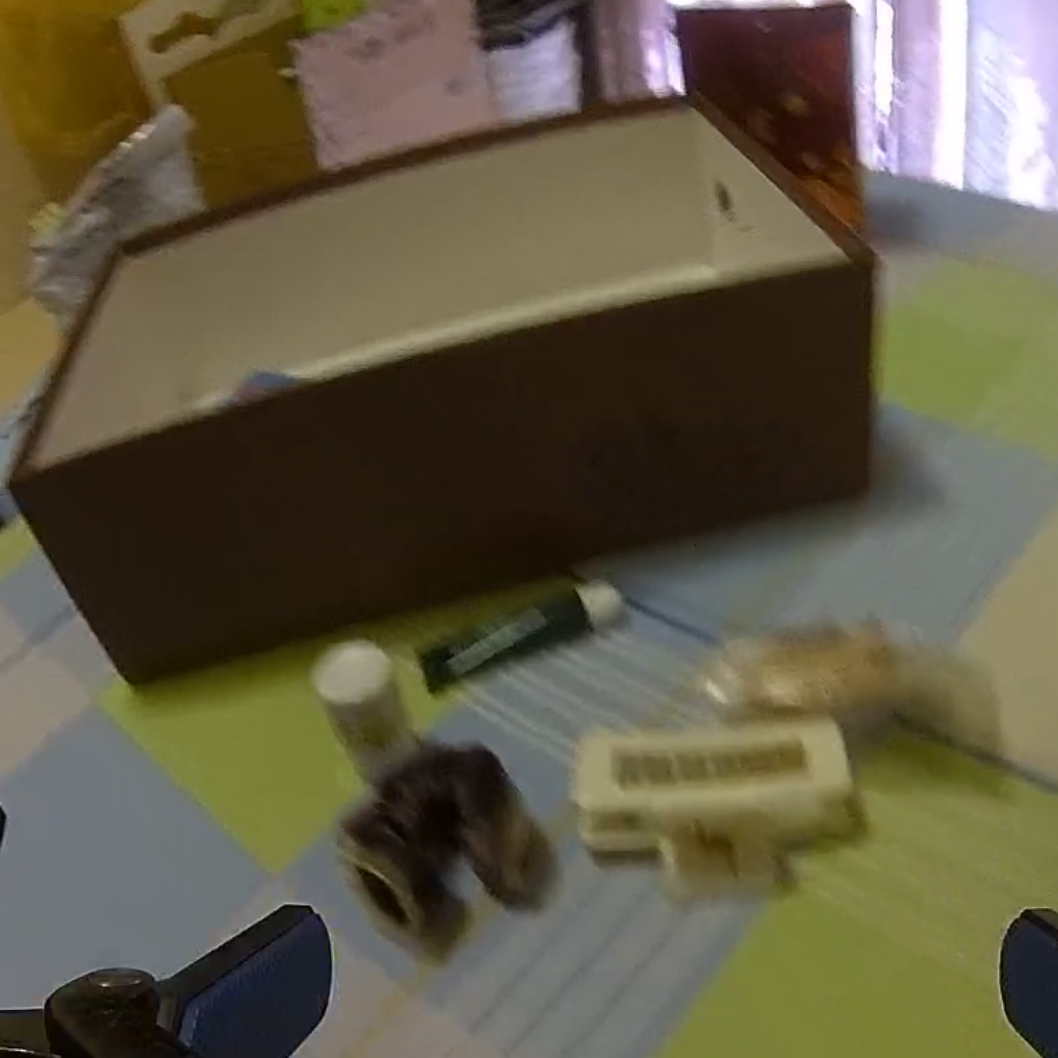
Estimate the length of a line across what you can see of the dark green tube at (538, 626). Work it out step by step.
Physical size ≈ 8.0 cm
Opposite edges: (422, 673), (618, 594)
Size in pixels = sqrt((618 - 422)^2 + (673 - 594)^2) = 211 px
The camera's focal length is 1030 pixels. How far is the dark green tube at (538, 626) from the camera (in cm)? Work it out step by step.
Distance = focal length * physical size / size in pixels = 1030 * 8.0 / 211 = 39.1 cm
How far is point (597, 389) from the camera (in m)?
0.354
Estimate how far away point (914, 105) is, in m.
1.334
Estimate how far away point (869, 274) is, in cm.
34.5
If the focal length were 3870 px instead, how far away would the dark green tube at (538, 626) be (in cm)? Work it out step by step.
Distance = focal length * physical size / size in pixels = 3870 * 8.0 / 211 = 146.7 cm
